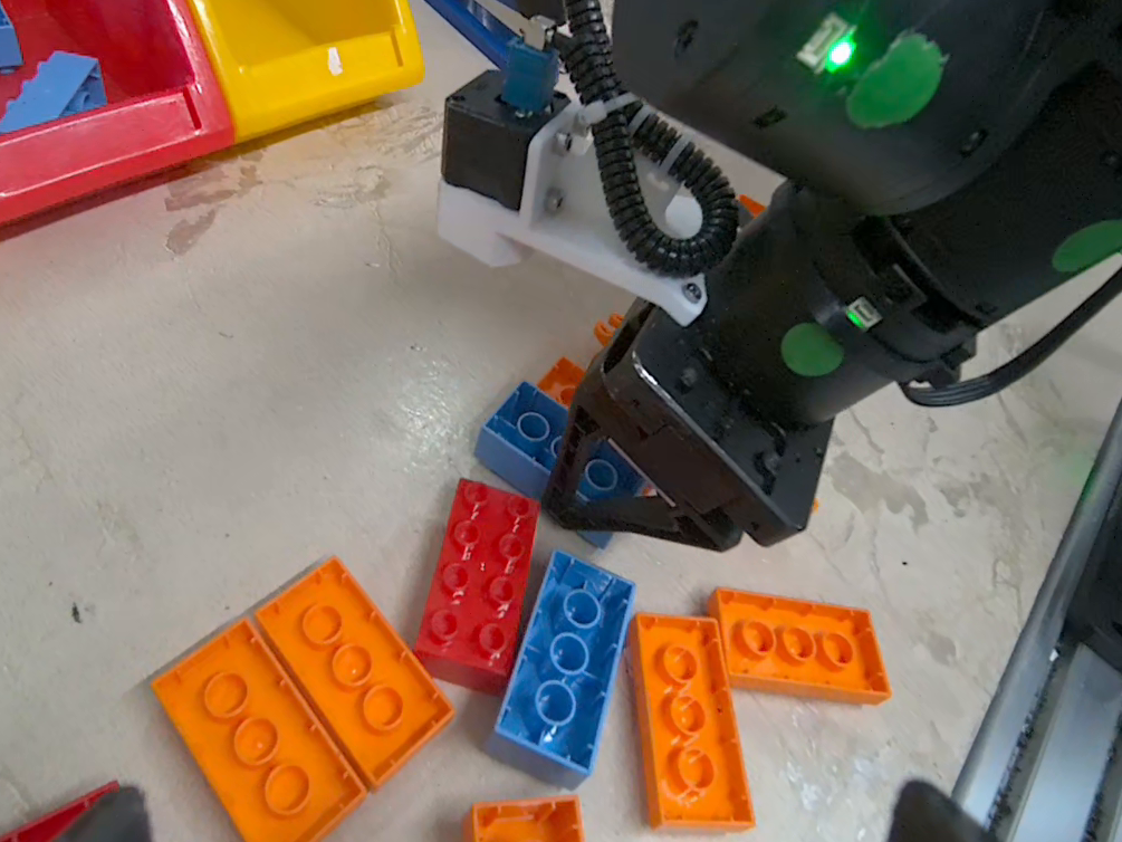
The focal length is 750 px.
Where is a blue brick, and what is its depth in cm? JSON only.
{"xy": [548, 732], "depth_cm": 23.5}
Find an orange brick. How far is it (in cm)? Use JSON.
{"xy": [272, 764], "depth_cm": 22.0}
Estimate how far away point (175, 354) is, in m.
0.308
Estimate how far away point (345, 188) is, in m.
0.395
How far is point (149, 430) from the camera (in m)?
0.285
